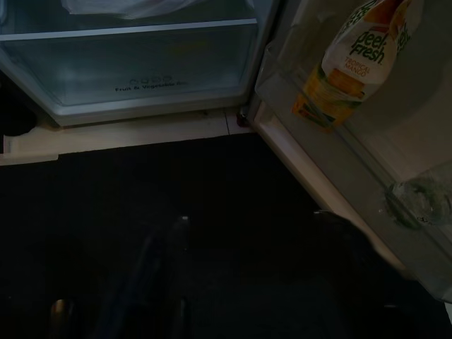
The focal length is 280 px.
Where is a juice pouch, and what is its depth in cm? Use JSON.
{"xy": [350, 61], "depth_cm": 28.0}
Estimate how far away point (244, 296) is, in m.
0.64
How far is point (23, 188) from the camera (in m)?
0.66
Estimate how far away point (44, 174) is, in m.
0.67
